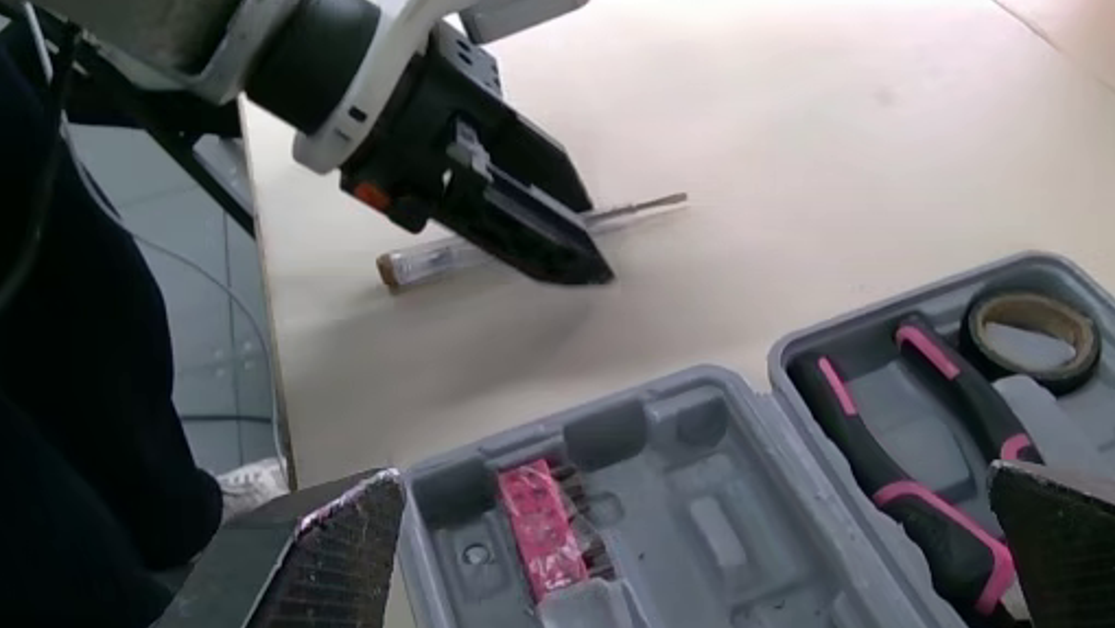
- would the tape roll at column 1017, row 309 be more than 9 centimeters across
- no
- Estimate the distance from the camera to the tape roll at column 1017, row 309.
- about 30.3 centimeters
